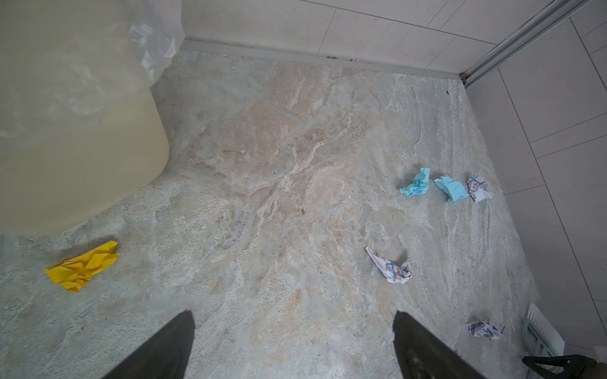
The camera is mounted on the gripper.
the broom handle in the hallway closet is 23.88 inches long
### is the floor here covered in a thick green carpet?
no, it's a bare, marbled stone-look floor

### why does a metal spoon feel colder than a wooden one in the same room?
metal conducts heat away from your hand faster than wood does.

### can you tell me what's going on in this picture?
a gripper is looking down at a marbled floor with a few crumpled bits of yellow, blue and white paper scattered around, next to a cream bin and pale tiled walls.

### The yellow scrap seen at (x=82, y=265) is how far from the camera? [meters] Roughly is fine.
0.23

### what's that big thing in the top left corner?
it's a cream-colored bin with a translucent plastic bag over its rim.

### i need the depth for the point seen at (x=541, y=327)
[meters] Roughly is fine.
0.44

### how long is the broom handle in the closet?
23.88 inches

